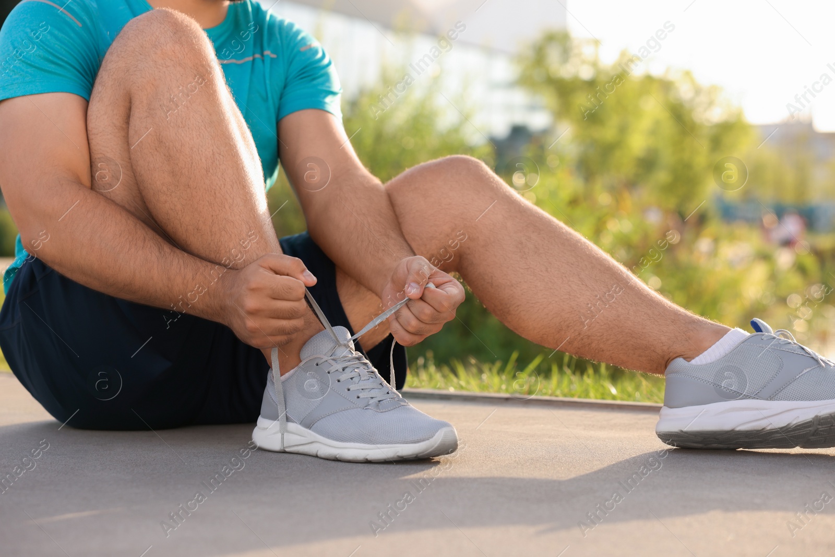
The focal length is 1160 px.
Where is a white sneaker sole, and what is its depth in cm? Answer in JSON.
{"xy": [349, 449], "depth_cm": 154.9}
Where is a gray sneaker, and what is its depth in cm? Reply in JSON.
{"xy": [344, 407], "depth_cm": 158.2}
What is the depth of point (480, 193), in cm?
177.2
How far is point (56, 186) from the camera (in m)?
1.562
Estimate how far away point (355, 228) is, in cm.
178.1
